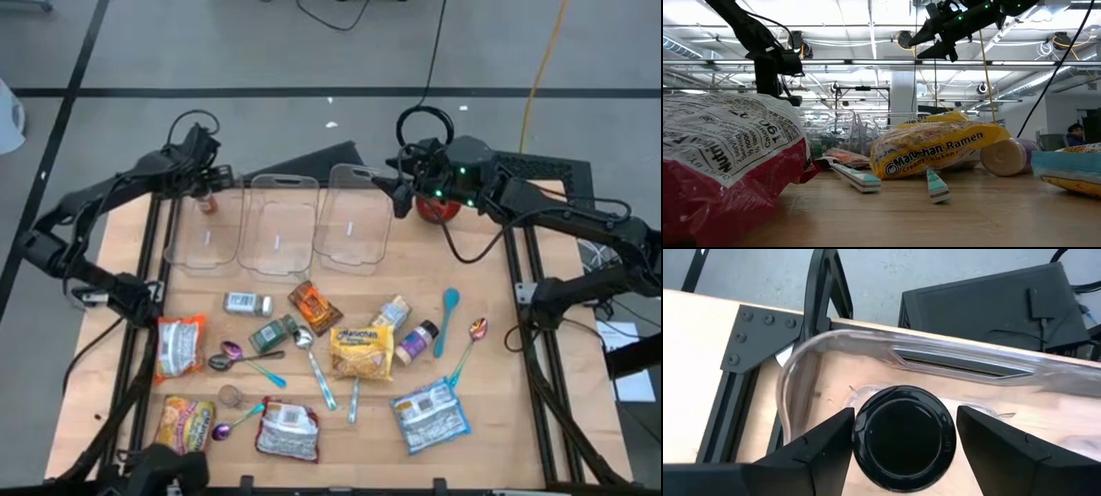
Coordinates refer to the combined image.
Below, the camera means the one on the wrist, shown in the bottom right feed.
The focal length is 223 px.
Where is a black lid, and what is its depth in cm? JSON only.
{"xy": [904, 437], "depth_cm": 9.0}
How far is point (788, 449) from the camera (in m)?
0.065
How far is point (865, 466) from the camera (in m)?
0.089
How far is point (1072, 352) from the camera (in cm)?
62.3
